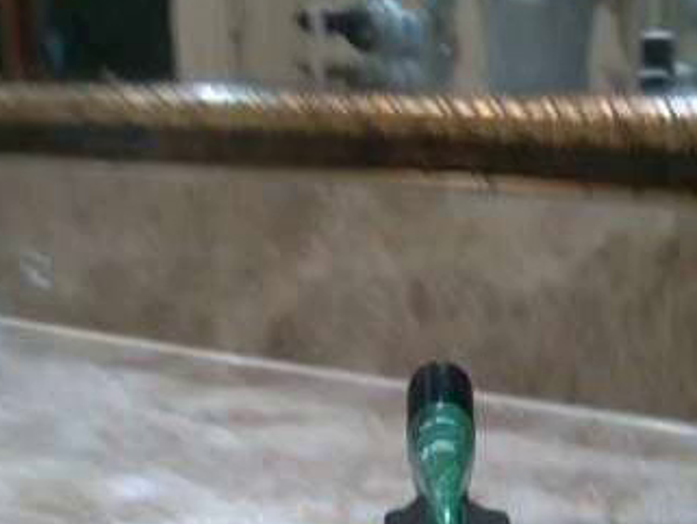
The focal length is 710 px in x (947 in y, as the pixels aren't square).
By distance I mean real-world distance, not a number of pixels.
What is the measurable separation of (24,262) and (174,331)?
0.18 m

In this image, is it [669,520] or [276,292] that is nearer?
[669,520]

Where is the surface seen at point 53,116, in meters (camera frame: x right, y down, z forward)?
(-0.269, -0.099, 0.675)

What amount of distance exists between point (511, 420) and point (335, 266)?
6.91 inches

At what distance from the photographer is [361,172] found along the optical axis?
22.76 inches

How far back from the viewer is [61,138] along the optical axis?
682 mm

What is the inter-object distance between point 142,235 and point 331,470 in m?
0.29

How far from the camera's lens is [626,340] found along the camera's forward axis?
1.681 ft

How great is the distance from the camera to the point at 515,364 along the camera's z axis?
1.796 feet

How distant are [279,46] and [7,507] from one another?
2.42 m

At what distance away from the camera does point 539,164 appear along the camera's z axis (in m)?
0.52

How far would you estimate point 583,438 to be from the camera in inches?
19.70

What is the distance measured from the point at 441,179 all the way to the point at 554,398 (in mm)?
157

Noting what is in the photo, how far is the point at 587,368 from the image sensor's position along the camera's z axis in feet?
1.73

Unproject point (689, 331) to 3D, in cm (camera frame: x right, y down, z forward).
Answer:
(25.1, 3.8, 49.6)

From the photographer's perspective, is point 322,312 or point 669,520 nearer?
point 669,520

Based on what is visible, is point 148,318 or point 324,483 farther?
point 148,318

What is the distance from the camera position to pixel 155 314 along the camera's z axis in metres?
0.68

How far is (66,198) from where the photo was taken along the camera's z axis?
0.70m

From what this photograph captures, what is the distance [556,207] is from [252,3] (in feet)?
7.35

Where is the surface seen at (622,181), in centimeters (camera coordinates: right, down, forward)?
(20.3, -4.4, 50.8)
